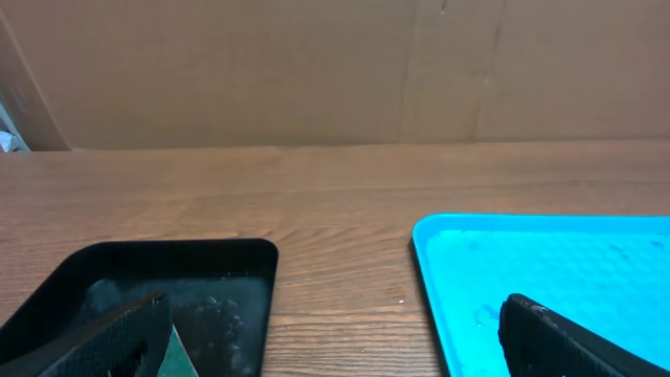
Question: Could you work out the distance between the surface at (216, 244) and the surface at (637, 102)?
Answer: Straight line: 762 mm.

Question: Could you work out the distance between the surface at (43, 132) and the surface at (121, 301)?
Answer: Straight line: 498 mm.

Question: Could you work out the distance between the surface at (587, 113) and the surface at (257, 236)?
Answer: Straight line: 638 mm.

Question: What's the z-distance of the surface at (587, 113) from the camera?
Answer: Maybe 628 mm.

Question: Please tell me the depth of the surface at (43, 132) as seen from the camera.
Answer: 610 mm from the camera.

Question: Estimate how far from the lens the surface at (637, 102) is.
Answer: Close to 620 mm.

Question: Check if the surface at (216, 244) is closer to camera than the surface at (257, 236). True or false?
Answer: true

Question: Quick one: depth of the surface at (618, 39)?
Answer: It's 557 mm away.

